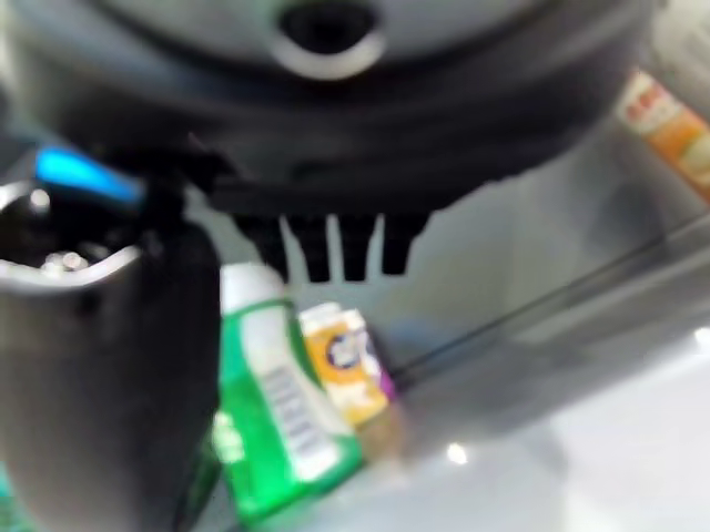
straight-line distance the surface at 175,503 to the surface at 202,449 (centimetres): 1.3
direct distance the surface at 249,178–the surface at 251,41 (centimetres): 2.4
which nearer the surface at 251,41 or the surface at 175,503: surface at 251,41
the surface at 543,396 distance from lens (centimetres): 7.0
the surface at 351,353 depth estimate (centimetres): 24.8
